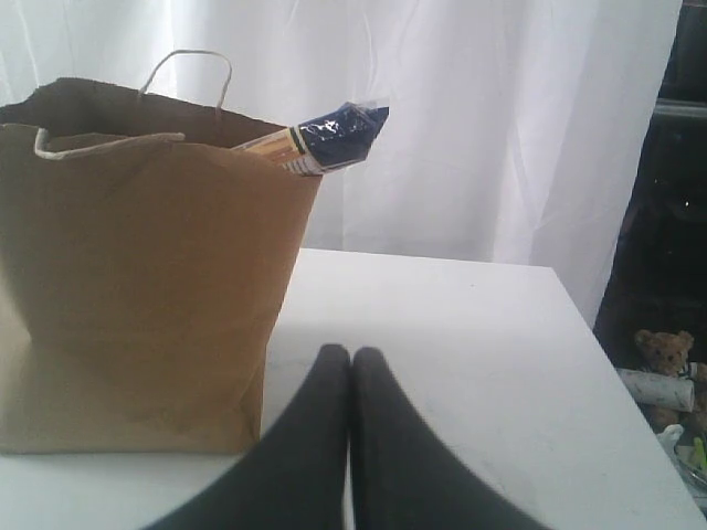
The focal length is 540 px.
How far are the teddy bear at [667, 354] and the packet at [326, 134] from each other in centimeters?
They're about 141.7 centimeters apart.

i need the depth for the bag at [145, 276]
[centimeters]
I'd estimate 35.5 centimeters.

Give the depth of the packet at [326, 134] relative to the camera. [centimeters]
41.4 centimeters.

